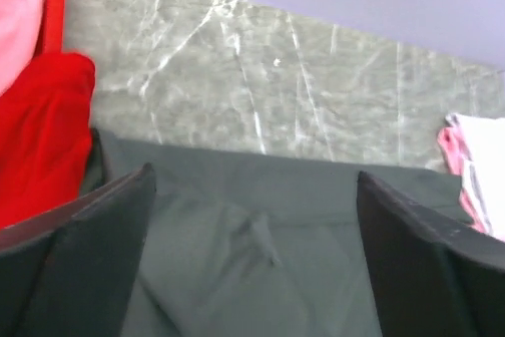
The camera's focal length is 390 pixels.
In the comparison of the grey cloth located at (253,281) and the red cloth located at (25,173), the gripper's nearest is the red cloth.
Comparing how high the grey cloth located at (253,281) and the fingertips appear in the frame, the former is lower.
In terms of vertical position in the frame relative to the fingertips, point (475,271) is further down.
